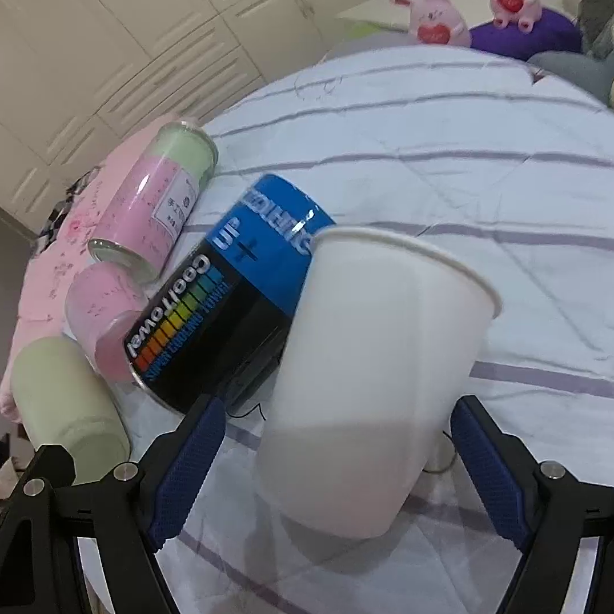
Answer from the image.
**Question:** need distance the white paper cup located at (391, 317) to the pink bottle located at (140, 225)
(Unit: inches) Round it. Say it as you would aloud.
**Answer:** Eight inches

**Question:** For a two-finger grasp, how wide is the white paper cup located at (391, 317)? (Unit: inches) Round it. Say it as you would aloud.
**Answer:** Two inches

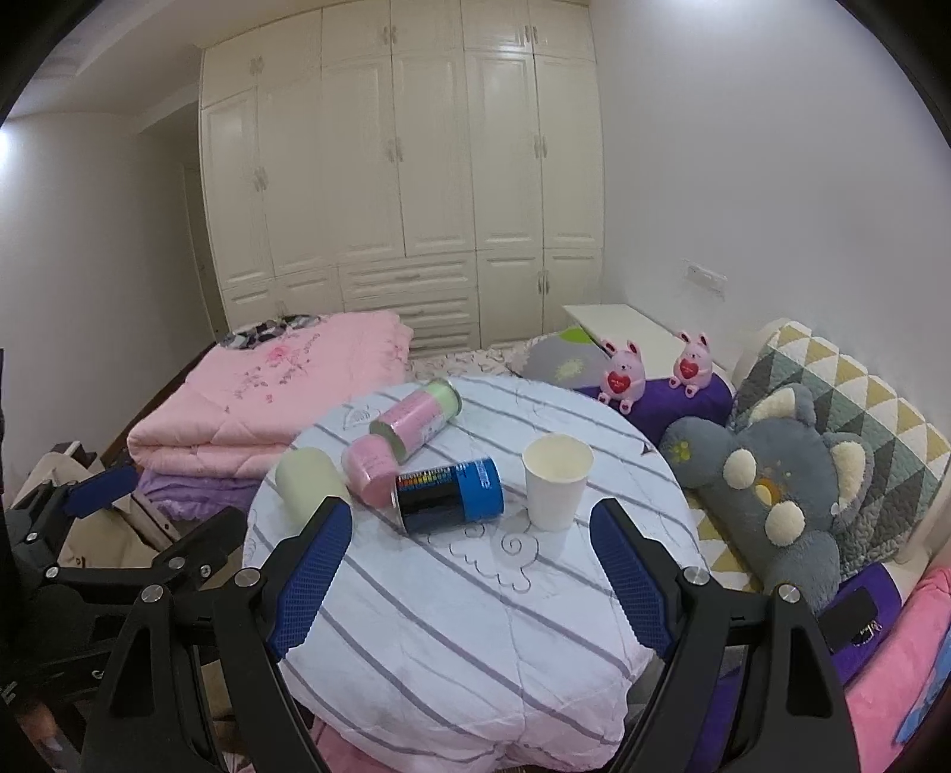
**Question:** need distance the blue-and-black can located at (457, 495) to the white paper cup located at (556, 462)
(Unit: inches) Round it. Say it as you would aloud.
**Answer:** Four inches

